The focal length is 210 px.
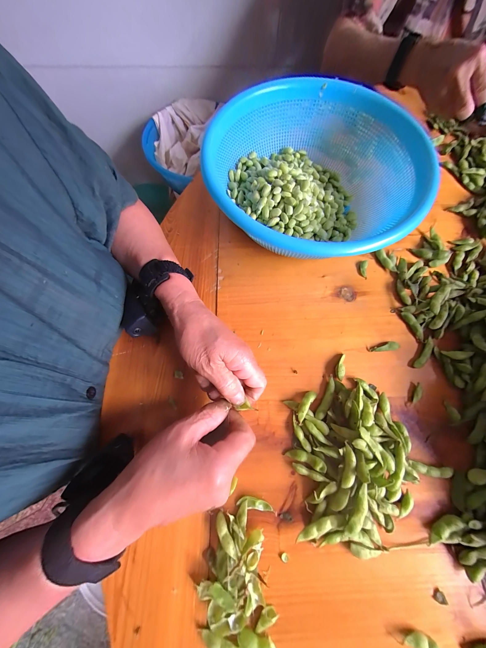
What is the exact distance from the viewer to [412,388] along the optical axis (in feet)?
0.882

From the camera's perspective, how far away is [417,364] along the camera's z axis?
27.4 cm

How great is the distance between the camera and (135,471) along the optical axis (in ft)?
0.547

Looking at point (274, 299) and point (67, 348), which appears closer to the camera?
point (67, 348)

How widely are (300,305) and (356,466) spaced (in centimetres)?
19.7

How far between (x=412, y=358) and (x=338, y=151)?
369 mm

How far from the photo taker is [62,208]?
18.1 centimetres

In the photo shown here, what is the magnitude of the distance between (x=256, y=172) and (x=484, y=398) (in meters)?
0.414

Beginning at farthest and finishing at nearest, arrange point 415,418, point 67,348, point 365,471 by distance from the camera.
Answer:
point 415,418 → point 365,471 → point 67,348

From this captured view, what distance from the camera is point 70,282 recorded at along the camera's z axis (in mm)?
186

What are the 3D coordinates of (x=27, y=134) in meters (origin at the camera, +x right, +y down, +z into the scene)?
(-0.161, -0.141, 0.155)

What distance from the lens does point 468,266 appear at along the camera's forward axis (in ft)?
1.029

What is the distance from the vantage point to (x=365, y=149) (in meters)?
0.339

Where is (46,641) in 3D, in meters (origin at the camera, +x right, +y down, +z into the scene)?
(-0.706, 1.145, 0.746)

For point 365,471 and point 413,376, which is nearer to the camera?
point 365,471

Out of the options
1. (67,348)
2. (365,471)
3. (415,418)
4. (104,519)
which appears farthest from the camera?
(415,418)

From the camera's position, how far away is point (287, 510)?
229 millimetres

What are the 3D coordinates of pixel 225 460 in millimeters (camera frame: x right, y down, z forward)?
(-15, 116, 176)

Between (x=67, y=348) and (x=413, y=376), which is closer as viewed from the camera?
(x=67, y=348)

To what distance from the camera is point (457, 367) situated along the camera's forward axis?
0.872 ft

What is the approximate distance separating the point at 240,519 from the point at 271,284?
11.09 inches

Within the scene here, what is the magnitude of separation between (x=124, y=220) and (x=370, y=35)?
0.609 m

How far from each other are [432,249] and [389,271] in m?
0.076
